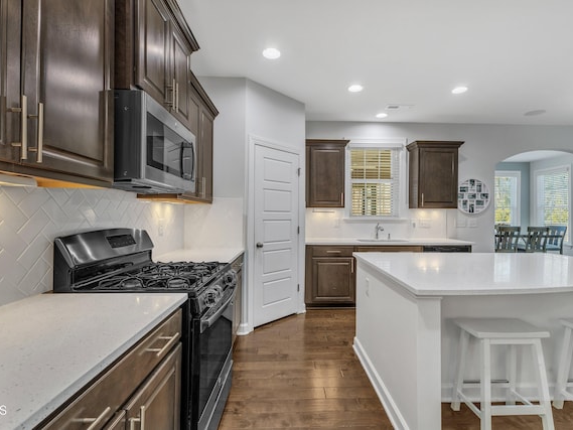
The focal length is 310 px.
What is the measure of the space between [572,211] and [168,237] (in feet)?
28.1

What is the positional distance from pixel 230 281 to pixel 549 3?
9.72 ft

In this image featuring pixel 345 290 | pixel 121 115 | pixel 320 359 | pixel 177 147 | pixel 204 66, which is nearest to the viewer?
pixel 121 115

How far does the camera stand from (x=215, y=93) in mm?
3425

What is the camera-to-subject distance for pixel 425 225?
4916 millimetres

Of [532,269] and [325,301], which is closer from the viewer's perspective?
[532,269]

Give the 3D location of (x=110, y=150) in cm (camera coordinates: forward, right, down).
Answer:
(135, -74, -27)

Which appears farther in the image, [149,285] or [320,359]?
[320,359]

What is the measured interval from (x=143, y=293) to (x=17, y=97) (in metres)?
0.91

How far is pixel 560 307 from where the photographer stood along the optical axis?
195cm

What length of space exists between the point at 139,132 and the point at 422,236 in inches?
180

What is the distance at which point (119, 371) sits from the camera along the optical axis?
917 mm

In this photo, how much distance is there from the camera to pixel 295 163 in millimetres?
3914

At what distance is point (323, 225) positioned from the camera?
4859 mm

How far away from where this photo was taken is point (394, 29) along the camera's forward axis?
8.24ft

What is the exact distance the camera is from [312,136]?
494 cm

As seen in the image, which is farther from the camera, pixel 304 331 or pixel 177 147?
pixel 304 331

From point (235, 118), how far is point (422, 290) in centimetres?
265

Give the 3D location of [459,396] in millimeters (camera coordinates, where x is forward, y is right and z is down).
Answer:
(1874, 1060, 1108)

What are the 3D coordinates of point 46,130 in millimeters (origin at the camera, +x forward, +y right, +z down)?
(993, -743, -263)

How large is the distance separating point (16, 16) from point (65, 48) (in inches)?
7.4

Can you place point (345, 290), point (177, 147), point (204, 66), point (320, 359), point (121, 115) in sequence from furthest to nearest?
point (345, 290)
point (204, 66)
point (320, 359)
point (177, 147)
point (121, 115)

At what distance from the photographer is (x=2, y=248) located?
126 centimetres
